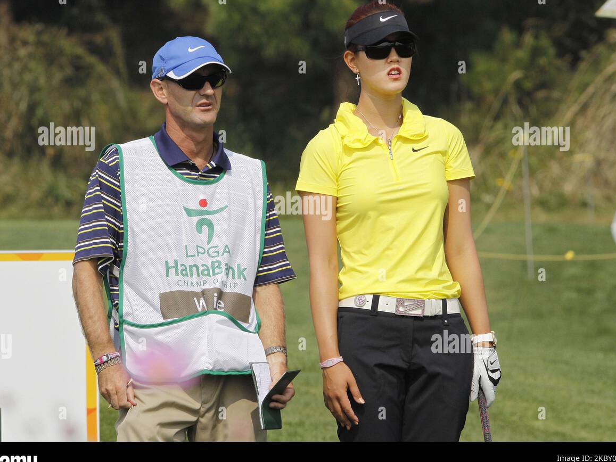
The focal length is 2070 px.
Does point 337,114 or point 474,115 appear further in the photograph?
point 474,115

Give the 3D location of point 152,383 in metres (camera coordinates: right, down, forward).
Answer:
(-0.46, 0.45, 6.14)

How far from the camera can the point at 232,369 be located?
6.20 metres

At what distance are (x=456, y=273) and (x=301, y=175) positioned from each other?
61 centimetres

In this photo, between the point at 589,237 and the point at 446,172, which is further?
the point at 589,237

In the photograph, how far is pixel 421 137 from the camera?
21.4 feet

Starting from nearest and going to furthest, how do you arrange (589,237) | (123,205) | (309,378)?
(123,205), (309,378), (589,237)

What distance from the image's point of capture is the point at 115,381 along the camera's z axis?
6.07 metres

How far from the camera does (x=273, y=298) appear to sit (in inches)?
257

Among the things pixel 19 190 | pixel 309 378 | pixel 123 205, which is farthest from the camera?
pixel 19 190

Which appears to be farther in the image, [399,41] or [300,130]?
[300,130]

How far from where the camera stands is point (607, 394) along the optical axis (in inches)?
510

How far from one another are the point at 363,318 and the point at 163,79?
0.99 meters

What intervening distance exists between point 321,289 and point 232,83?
24.5m

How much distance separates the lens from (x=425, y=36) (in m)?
31.4

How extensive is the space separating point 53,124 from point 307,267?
28.9ft

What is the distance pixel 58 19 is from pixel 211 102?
87.1ft

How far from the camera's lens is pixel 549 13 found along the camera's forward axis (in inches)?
1245

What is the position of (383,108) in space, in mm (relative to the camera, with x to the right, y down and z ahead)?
(240, -392, 6606)

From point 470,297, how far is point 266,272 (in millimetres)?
650

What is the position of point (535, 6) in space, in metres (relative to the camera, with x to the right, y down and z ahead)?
(3.46, -3.40, 31.37)

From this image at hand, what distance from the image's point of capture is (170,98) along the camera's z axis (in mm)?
6483

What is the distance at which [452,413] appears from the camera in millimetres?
6251
